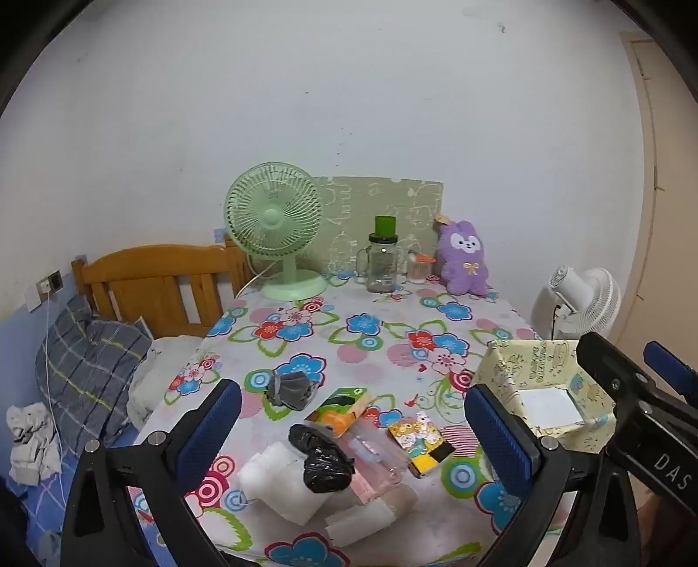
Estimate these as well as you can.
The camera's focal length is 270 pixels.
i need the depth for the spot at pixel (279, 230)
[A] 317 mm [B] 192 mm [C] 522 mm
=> C
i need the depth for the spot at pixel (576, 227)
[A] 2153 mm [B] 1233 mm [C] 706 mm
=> C
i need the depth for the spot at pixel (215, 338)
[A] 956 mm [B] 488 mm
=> B
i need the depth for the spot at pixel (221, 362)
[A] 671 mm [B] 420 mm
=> B
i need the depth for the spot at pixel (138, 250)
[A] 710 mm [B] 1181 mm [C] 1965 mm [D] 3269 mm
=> A
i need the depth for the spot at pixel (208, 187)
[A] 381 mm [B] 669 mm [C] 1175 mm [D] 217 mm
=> B
